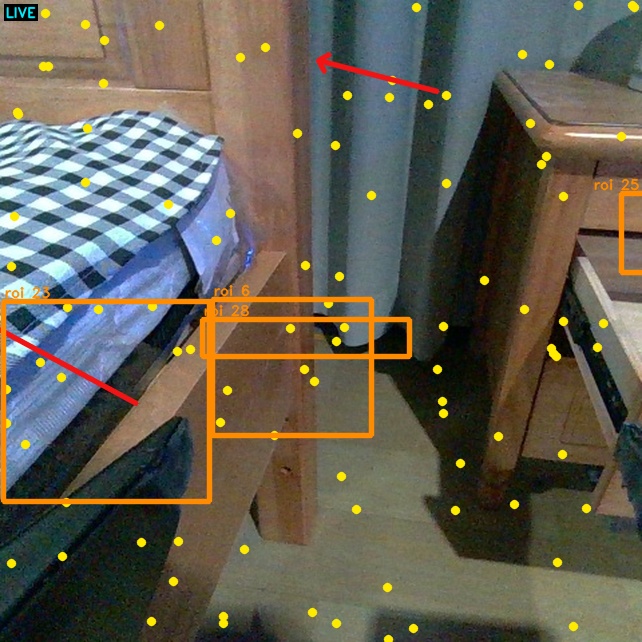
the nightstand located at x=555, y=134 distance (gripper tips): 39.6 centimetres.
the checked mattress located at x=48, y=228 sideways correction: 14.7 centimetres to the left.
